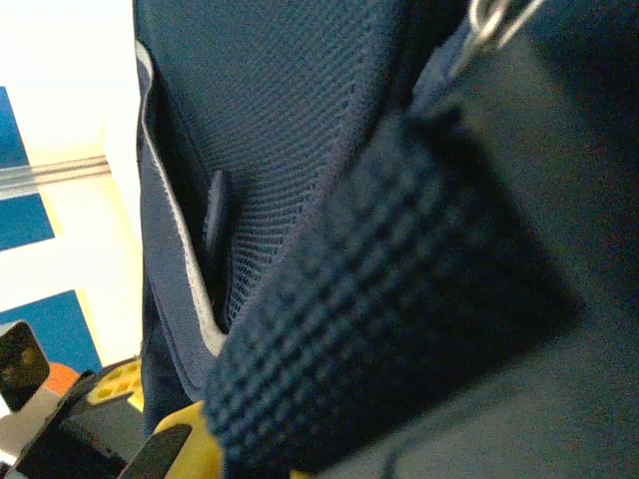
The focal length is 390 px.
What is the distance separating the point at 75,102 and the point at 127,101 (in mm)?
165

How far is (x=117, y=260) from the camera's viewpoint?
80.1 cm

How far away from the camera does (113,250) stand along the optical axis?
2.633ft

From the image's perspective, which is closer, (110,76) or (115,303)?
(110,76)

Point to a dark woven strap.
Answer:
(399,298)

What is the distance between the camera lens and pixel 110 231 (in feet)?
2.659

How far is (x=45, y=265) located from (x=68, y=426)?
0.638 meters

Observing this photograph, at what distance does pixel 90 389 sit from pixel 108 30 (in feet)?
1.551

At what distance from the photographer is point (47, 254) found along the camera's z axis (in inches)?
29.33

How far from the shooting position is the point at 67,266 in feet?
2.480

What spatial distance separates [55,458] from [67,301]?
62.1 cm

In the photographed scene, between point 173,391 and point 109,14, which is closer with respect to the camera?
point 173,391

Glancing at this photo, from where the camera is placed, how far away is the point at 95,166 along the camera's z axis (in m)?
0.818

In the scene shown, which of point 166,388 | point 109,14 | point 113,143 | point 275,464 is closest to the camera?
point 275,464

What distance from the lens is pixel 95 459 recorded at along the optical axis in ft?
0.753

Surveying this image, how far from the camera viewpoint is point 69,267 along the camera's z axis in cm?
75.6

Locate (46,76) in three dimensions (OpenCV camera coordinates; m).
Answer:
(-0.386, -0.233, 0.553)

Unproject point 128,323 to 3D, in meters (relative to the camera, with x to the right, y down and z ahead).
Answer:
(-0.377, 0.168, 0.776)
